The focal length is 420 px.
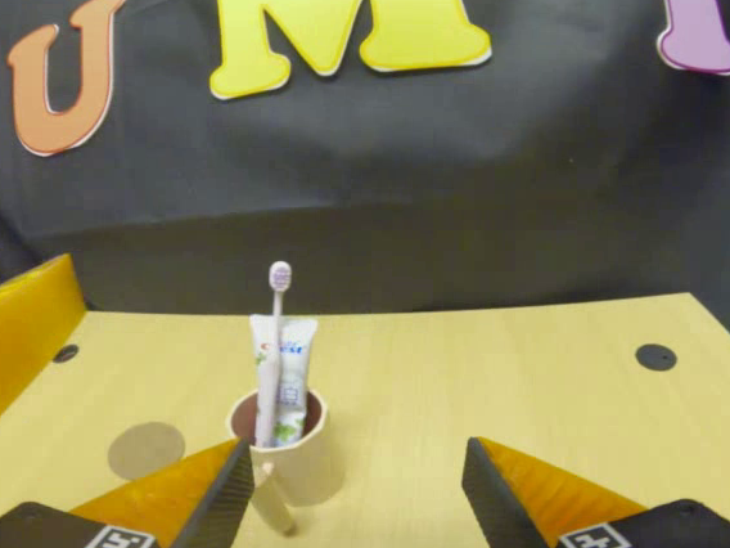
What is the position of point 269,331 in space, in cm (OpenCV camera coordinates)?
(-6.9, 4.7, 29.0)

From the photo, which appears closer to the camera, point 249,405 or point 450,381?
point 249,405

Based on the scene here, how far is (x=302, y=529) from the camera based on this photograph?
10.75 inches

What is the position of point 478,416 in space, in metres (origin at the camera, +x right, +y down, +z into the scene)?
(0.115, 0.161, 0.381)

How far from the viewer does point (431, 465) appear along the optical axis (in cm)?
33.0

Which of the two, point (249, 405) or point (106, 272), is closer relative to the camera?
point (249, 405)

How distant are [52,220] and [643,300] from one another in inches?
39.73

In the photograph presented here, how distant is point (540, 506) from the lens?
91mm

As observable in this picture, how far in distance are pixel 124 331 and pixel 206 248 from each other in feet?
0.786

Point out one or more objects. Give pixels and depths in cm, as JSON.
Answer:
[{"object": "desktop", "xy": [505, 377], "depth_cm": 43.0}]

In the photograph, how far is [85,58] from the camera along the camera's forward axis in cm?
45.9

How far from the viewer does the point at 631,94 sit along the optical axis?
365 millimetres

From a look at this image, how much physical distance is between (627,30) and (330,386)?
593mm

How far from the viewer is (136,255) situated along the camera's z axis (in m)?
0.600

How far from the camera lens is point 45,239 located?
2.007 ft

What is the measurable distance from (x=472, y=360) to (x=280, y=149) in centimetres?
37.7

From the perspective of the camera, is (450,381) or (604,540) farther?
(450,381)

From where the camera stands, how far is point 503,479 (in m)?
0.110
